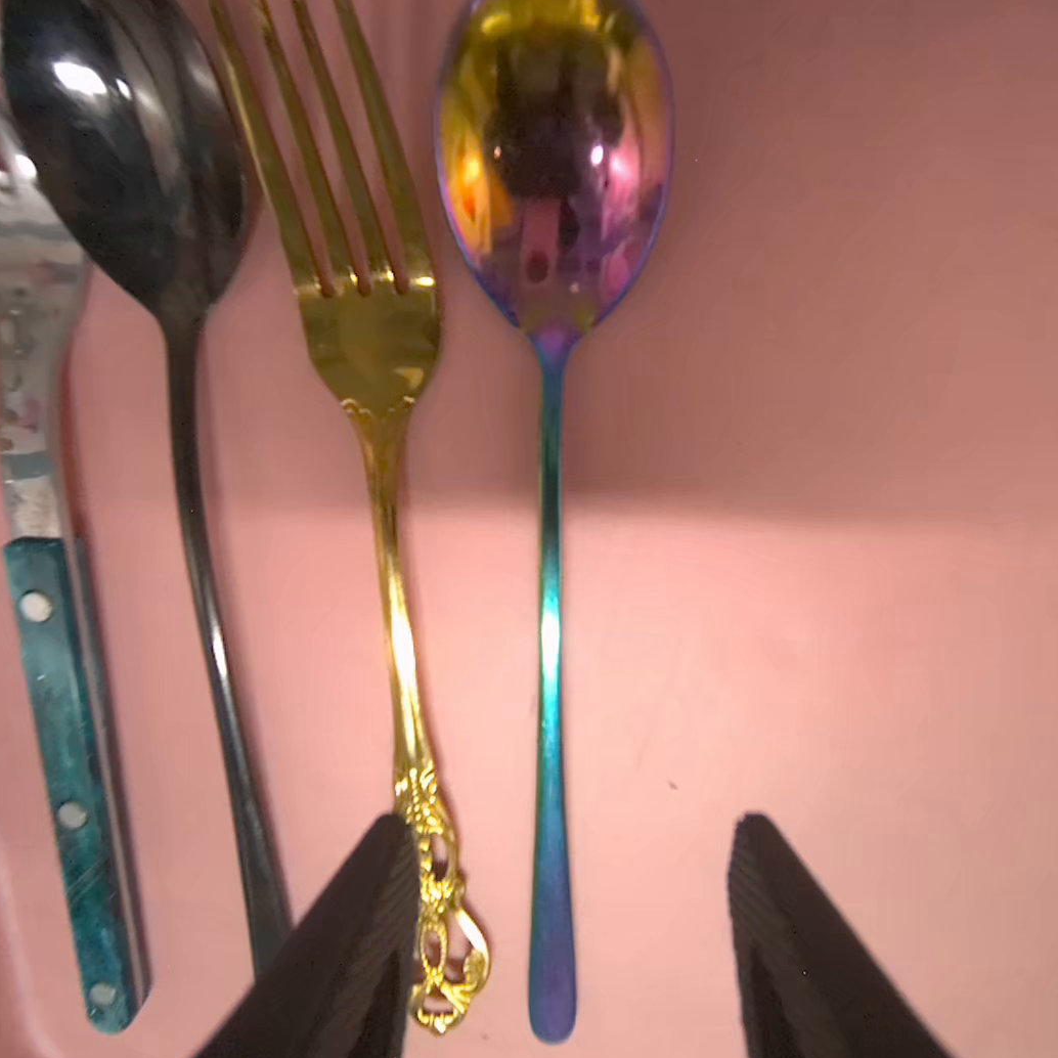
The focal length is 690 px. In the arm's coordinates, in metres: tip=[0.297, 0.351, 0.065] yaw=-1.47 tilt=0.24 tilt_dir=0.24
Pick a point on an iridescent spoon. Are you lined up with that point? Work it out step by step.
Iridescent spoon: pixel (549, 598)
Going straight down, the gripper lands at: (583, 657)
Offset right in the image ~ -0.008 m
Offset up in the image ~ 0.013 m
Image right, in the arm's axes = (cos(yaw), sin(yaw)) = (cos(-1.47), sin(-1.47)) = (0.101, -0.995)
Image up, in the arm's axes = (-sin(yaw), cos(yaw)) = (0.995, 0.101)
Move = offset right * image right + offset up * image up = -0.008 * (0.101, -0.995) + 0.013 * (0.995, 0.101) = (0.012, 0.009) m
Target = tip + move = (0.297, 0.351) + (0.012, 0.009) = (0.309, 0.360) m
Length of the move = sqrt(0.012**2 + 0.009**2) = 0.015 m
Lined up (within 0.02 m)? 0.015 < 0.02, so yes
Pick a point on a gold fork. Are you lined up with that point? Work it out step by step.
Gold fork: pixel (377, 362)
Going straight down, the gripper lands at: (583, 657)
Offset right in the image ~ -0.040 m
Offset up in the image ~ 0.058 m
Image right, in the arm's axes = (cos(yaw), sin(yaw)) = (cos(-1.47), sin(-1.47)) = (0.101, -0.995)
Image up, in the arm's axes = (-sin(yaw), cos(yaw)) = (0.995, 0.101)
Move = offset right * image right + offset up * image up = -0.040 * (0.101, -0.995) + 0.058 * (0.995, 0.101) = (0.054, 0.046) m
Target = tip + move = (0.297, 0.351) + (0.054, 0.046) = (0.351, 0.397) m
Length of the move = sqrt(0.054**2 + 0.046**2) = 0.071 m
Lined up (within 0.02 m)? 0.071 >= 0.02, so no
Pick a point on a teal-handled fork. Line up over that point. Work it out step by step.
Teal-handled fork: pixel (31, 382)
Going straight down, the gripper lands at: (583, 657)
Offset right in the image ~ -0.109 m
Offset up in the image ~ 0.054 m
Image right, in the arm's axes = (cos(yaw), sin(yaw)) = (cos(-1.47), sin(-1.47)) = (0.101, -0.995)
Image up, in the arm's axes = (-sin(yaw), cos(yaw)) = (0.995, 0.101)
Move = offset right * image right + offset up * image up = -0.109 * (0.101, -0.995) + 0.054 * (0.995, 0.101) = (0.043, 0.114) m
Target = tip + move = (0.297, 0.351) + (0.043, 0.114) = (0.340, 0.465) m
Length of the move = sqrt(0.043**2 + 0.114**2) = 0.122 m
Lined up to begin with (within 0.02 m)? 0.122 >= 0.02, so no
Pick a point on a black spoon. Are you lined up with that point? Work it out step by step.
Black spoon: pixel (129, 127)
Going straight down, the gripper lands at: (583, 657)
Offset right in the image ~ -0.075 m
Offset up in the image ~ 0.094 m
Image right, in the arm's axes = (cos(yaw), sin(yaw)) = (cos(-1.47), sin(-1.47)) = (0.101, -0.995)
Image up, in the arm's axes = (-sin(yaw), cos(yaw)) = (0.995, 0.101)
Move = offset right * image right + offset up * image up = -0.075 * (0.101, -0.995) + 0.094 * (0.995, 0.101) = (0.086, 0.084) m
Target = tip + move = (0.297, 0.351) + (0.086, 0.084) = (0.383, 0.435) m
Length of the move = sqrt(0.086**2 + 0.084**2) = 0.120 m
Lined up (within 0.02 m)? 0.120 >= 0.02, so no
